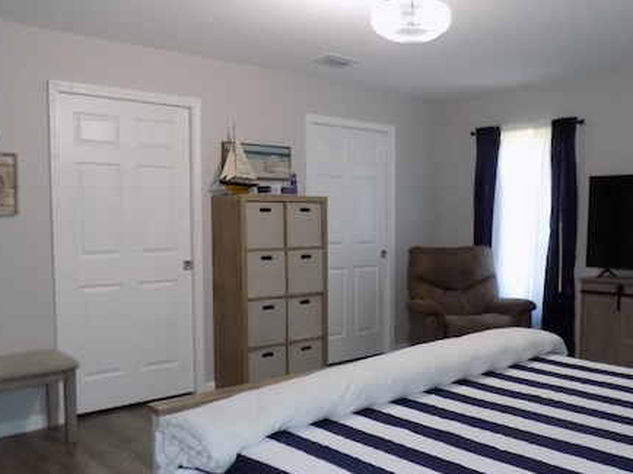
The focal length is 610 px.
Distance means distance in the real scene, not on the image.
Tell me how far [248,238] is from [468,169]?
2484 mm

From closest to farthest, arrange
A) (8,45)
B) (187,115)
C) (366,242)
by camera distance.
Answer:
(8,45), (187,115), (366,242)

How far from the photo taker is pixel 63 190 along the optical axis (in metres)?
3.81

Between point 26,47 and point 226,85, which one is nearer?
point 26,47

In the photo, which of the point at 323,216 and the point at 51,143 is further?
the point at 323,216

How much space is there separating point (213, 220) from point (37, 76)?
1374 mm

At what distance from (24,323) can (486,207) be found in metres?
3.70

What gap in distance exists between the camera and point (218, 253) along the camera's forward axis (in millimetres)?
4318

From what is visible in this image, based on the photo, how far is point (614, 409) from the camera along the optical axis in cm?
204

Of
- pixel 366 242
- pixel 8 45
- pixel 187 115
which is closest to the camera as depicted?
pixel 8 45

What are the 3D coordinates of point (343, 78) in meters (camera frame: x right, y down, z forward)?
(0.22, -1.26, 4.93)

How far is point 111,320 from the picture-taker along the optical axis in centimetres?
402

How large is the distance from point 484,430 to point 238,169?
2.87 m

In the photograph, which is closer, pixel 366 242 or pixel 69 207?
pixel 69 207

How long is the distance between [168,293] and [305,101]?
1.84 meters

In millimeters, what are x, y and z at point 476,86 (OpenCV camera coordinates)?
(1346, -1259, 5149)

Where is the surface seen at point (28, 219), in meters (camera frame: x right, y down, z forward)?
(-1.68, -0.10, 3.71)

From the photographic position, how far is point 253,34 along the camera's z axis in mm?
3778

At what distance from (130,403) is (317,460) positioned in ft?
9.17

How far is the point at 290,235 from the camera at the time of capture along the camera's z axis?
14.1ft

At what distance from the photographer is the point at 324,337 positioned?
4.47 meters

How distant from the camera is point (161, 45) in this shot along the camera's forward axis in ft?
13.4

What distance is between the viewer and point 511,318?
4.60 meters
